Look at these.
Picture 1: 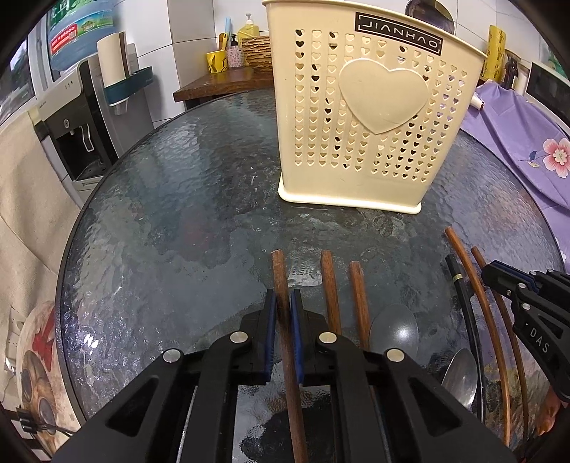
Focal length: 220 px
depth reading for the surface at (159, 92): 57 centimetres
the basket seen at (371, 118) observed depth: 11 centimetres
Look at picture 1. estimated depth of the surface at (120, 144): 52 centimetres
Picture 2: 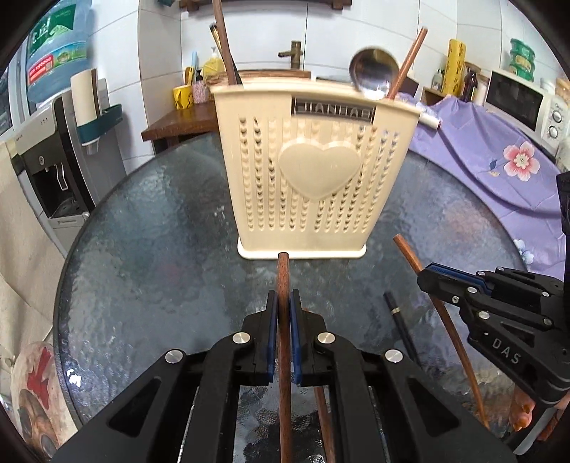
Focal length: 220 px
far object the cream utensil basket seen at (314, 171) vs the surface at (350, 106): the cream utensil basket seen at (314, 171)
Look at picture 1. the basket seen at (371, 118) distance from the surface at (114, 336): 23 centimetres
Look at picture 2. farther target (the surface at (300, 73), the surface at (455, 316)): the surface at (300, 73)
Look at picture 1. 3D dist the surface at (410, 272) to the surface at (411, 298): 2 centimetres
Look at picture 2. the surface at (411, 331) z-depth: 16 centimetres
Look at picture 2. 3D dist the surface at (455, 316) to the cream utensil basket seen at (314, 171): 21 centimetres
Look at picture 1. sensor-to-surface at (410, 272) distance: 14 centimetres
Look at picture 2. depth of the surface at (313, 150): 13 centimetres
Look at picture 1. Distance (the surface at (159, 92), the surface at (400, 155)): 84 centimetres
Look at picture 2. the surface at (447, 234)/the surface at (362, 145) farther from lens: the surface at (447, 234)
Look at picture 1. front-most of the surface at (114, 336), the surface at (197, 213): the surface at (114, 336)
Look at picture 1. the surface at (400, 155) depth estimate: 13 centimetres
